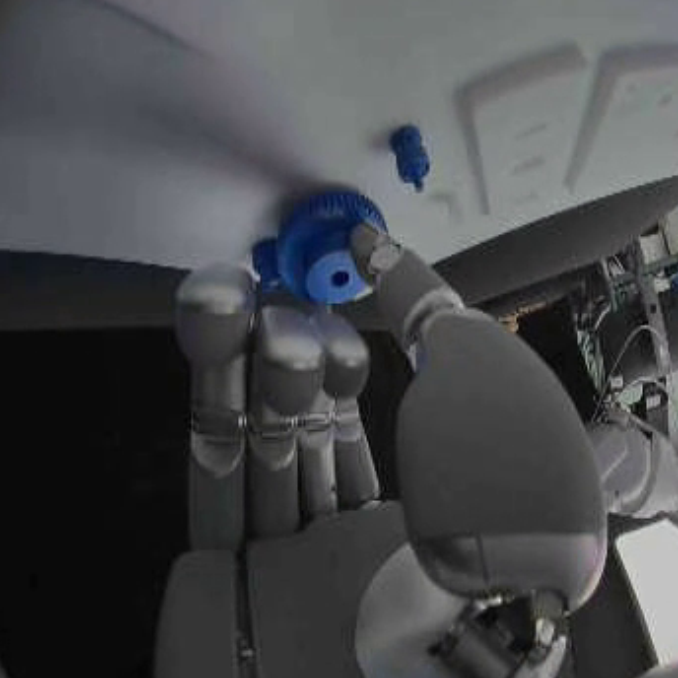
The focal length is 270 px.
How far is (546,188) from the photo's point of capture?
5.24 inches

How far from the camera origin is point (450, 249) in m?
0.224

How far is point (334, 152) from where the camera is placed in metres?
0.100

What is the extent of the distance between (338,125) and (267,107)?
27 mm

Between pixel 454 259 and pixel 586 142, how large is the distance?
0.179 meters

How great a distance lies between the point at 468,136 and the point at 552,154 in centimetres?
5.7

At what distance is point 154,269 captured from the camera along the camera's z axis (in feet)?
0.482

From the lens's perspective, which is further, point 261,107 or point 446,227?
point 446,227

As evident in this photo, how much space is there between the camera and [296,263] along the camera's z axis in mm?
134

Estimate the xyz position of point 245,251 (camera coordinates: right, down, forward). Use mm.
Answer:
(-56, -42, 152)

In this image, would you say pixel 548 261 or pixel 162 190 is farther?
pixel 548 261

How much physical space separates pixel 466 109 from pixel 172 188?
119mm

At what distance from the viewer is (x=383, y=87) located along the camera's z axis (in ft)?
0.242

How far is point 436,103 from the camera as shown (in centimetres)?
8.1

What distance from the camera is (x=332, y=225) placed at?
121mm

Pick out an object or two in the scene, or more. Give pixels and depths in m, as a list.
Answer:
- blue gear (326, 249): 0.122 m

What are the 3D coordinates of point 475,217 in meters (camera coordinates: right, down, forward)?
(0.100, -0.074, 0.173)

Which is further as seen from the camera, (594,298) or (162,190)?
(594,298)
